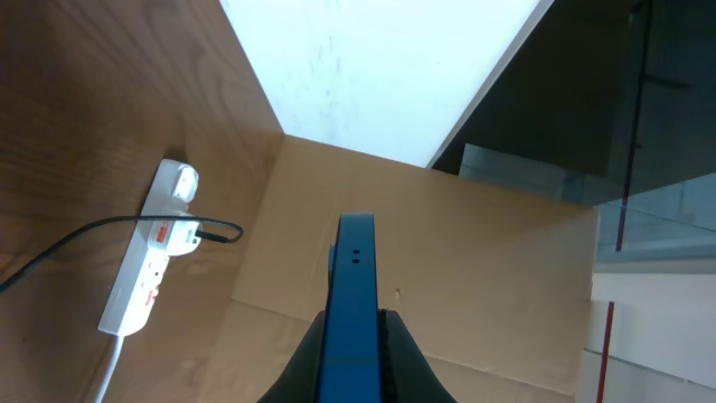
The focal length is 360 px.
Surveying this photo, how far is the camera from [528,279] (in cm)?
79.5

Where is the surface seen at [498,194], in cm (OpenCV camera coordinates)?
(31.8, -1.8, 83.8)

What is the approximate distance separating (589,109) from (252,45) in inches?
22.78

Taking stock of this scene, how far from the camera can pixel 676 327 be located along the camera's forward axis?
8.248ft

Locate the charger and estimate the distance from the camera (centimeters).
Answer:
(77, 233), 33.0 centimeters

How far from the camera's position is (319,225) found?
2.770 ft

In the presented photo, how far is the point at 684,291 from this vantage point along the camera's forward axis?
1.923 metres

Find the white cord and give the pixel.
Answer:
(110,369)

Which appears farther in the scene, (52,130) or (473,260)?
(473,260)

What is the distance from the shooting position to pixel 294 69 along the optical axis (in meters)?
0.582

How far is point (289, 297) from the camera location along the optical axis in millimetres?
811

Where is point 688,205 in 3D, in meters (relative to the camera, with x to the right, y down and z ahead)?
(1.960, 0.021, 2.148)

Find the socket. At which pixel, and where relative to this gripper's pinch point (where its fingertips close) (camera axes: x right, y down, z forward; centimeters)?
(147, 269), offset (-24.4, 4.3, 31.8)

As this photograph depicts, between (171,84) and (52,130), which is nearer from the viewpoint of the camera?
(52,130)

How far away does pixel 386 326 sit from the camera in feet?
0.268

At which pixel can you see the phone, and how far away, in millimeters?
(357,279), 92 millimeters

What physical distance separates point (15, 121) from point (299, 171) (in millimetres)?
630

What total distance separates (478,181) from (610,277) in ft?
6.034

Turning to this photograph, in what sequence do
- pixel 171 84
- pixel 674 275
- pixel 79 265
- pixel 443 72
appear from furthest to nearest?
pixel 674 275 > pixel 443 72 > pixel 171 84 > pixel 79 265

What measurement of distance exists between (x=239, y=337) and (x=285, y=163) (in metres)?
0.406

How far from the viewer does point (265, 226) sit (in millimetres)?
846
